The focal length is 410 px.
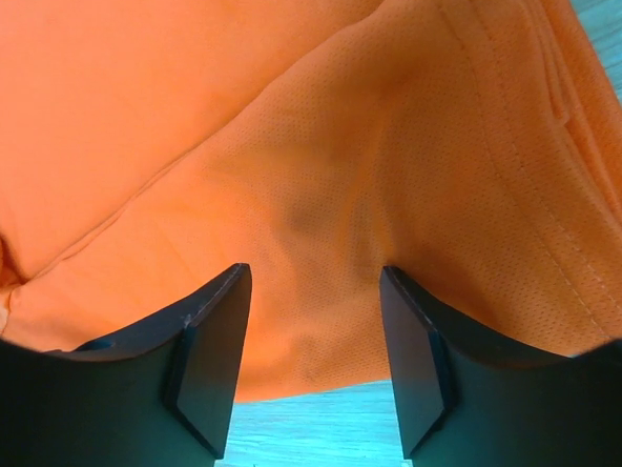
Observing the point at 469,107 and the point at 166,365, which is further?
the point at 469,107

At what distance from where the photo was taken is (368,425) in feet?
0.626

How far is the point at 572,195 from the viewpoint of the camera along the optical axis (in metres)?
0.107

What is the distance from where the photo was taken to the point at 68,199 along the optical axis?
0.240 m

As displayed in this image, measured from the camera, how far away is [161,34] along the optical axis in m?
0.161

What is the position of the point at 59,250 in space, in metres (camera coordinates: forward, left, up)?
(0.271, 0.164, -0.011)

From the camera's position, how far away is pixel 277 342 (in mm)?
190

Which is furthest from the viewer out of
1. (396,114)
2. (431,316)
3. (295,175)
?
(295,175)

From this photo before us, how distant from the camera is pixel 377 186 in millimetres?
135

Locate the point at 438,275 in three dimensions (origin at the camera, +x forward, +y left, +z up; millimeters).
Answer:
(135, -42, -14)

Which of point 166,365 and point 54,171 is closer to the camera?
point 166,365

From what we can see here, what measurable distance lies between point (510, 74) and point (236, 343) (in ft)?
0.360

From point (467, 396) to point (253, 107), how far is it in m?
0.116

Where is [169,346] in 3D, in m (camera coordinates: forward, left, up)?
(0.077, 0.026, -0.021)

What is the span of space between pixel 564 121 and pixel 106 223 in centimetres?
22.0

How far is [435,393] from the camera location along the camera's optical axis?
82 mm

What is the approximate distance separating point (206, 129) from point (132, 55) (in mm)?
46

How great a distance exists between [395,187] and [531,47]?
53mm

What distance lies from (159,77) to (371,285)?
12.1 centimetres

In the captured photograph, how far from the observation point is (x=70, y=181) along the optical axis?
0.232m

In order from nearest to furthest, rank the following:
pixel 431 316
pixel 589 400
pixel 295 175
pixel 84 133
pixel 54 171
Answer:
1. pixel 589 400
2. pixel 431 316
3. pixel 295 175
4. pixel 84 133
5. pixel 54 171

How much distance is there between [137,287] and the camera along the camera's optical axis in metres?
0.238

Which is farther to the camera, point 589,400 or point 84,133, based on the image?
point 84,133
